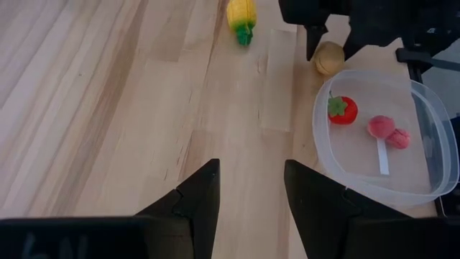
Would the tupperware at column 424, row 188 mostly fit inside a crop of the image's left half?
No.

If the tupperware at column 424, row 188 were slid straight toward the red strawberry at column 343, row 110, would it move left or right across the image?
Left.

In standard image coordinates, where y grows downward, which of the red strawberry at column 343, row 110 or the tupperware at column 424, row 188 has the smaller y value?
The red strawberry.

